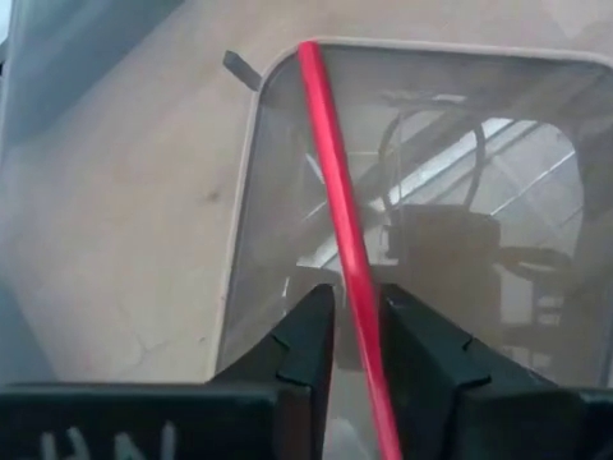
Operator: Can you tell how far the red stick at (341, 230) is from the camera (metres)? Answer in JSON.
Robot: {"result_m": 0.123}
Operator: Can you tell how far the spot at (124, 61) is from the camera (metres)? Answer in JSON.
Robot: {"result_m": 0.161}
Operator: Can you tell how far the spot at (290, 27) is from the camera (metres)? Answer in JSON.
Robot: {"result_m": 0.145}
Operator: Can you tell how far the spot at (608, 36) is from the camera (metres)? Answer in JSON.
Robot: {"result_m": 0.119}
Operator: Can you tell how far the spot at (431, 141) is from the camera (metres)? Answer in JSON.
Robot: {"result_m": 0.131}
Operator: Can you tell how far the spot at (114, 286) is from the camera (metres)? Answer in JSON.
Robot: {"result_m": 0.157}
